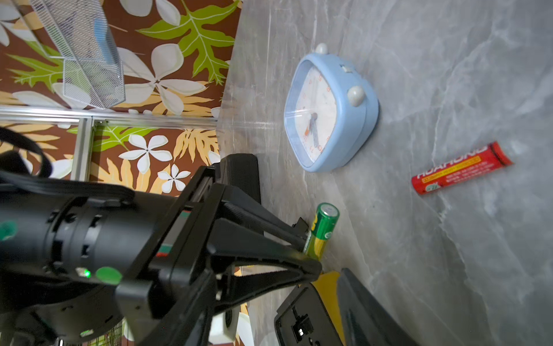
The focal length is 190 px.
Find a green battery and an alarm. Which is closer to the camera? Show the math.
Green battery: pixel (327, 215), depth ≈ 11.6 cm
Alarm: pixel (325, 121), depth ≈ 17.8 cm
Comparison: 11.6 < 17.8
Closer to the camera: green battery
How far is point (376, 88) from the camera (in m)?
0.169
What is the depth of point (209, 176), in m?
0.161
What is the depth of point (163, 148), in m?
0.685
